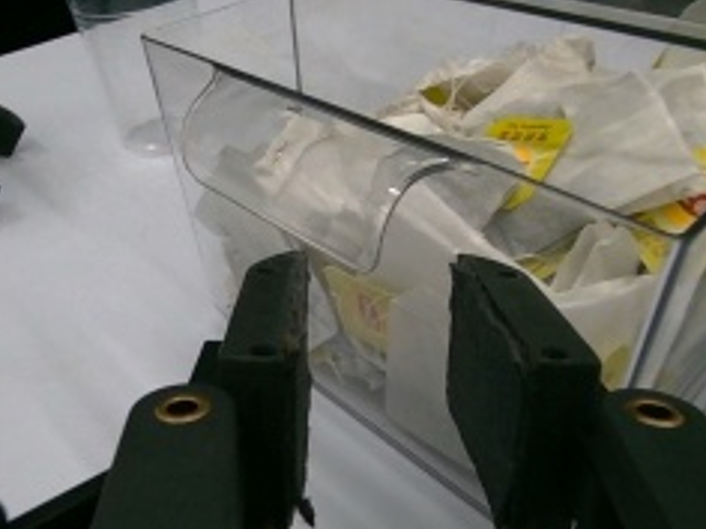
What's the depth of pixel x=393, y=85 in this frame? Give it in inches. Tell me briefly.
From the lens, pixel x=393, y=85 is about 8.5 in away.
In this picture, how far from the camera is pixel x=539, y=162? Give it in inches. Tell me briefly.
The estimated depth of pixel x=539, y=162 from the camera is 7.3 in.
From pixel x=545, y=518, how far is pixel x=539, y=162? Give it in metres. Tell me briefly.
A string stretched from pixel x=545, y=518 to pixel x=539, y=162 would measure 0.126 m.
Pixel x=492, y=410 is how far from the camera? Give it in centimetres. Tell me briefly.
The camera sees pixel x=492, y=410 at a depth of 8.3 cm.
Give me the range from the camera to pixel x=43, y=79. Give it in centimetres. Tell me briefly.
The camera is separated from pixel x=43, y=79 by 43.5 cm.
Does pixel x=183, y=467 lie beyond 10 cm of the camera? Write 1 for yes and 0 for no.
0
